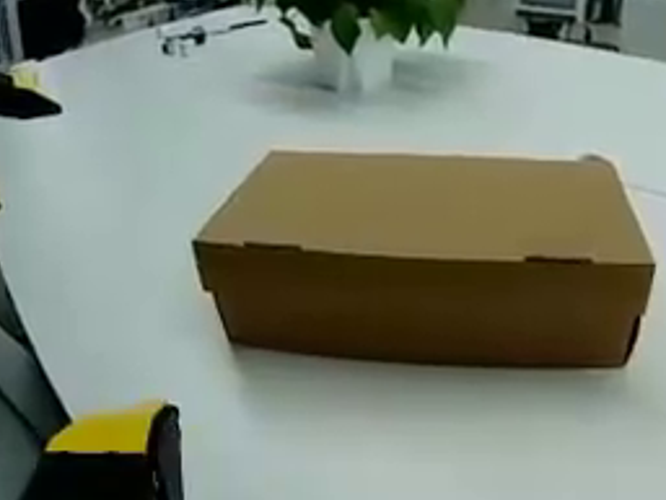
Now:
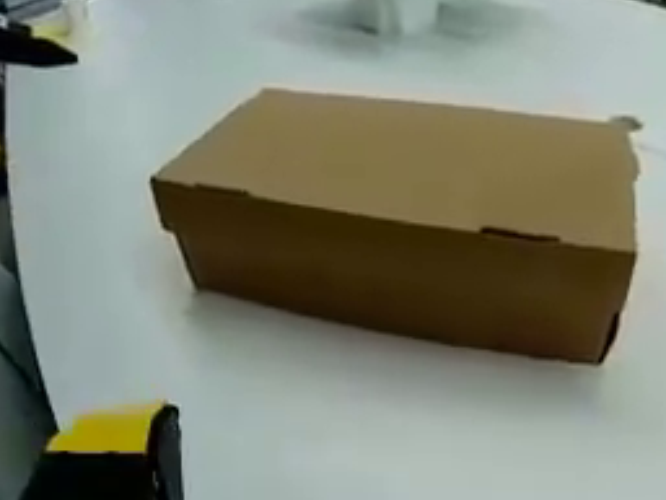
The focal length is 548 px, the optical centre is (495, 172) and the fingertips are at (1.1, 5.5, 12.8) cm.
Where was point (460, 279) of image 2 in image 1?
[494, 307]
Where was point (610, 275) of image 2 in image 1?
[633, 288]
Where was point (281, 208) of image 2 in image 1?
[333, 258]
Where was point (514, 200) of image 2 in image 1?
[533, 232]
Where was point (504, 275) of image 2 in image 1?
[536, 299]
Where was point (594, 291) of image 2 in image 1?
[619, 303]
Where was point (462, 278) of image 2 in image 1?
[497, 305]
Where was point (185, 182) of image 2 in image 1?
[232, 242]
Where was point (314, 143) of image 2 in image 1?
[344, 198]
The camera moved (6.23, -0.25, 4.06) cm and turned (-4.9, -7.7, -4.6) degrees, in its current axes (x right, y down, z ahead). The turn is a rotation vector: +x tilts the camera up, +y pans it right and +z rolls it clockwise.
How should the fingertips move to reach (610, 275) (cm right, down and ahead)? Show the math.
In image 1: (633, 288)
Lens distortion: small
Without the rotation = (633, 288) rotated by (4.9, 7.7, 4.6) degrees = (703, 258)
Disparity in x = 703 - 610 = 93 px
Pixels from centre = 703 - 495 = 208 px
Depth = (focal length · move right - pixels from centre · move ahead) / disparity = (548 · 6.23 - 208 · 4.06) / 93 = (3414.04 - 844.48) / 93 = 2569.56 / 93 = 27.6 cm
Right of the camera ≈ 6.0 cm
Down from the camera ≈ 5.4 cm
Offset = (right, down, depth) - fingertips = (6.0, 5.4, 27.6) - (1.1, 5.5, 12.8) = (4.9, -0.1, 14.8) cm
Would closing now pinch that exact spot? no
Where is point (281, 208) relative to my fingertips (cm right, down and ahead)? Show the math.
In image 1: (333, 258)
Lens distortion: small
Without the rotation = (333, 258) rotated by (4.9, 7.7, 4.6) degrees = (407, 199)
Disparity in x = 407 - 281 = 126 px
Pixels from centre = 407 - 495 = -88 px
Depth = (focal length · move right - pixels from centre · move ahead) / disparity = (548 · 6.23 - (-88) · 4.06) / 126 = (3414.04 - (-357.28)) / 126 = 3771.32 / 126 = 29.9 cm
Right of the camera ≈ -12.3 cm
Down from the camera ≈ 2.1 cm
Offset = (right, down, depth) - fingertips = (-12.3, 2.1, 29.9) - (1.1, 5.5, 12.8) = (-13.4, -3.4, 17.1) cm
Would closing now pinch that exact spot? no
